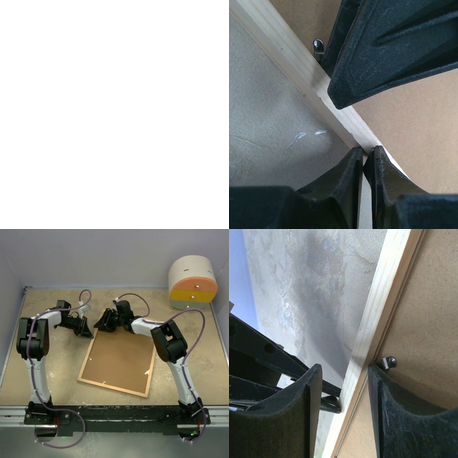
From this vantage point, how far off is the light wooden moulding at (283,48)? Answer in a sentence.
The camera sees the light wooden moulding at (283,48) at a depth of 11.9 cm.
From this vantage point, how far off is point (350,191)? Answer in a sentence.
The camera sees point (350,191) at a depth of 8.7 cm.
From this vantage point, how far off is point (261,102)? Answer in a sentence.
The camera sees point (261,102) at a depth of 13.1 cm.
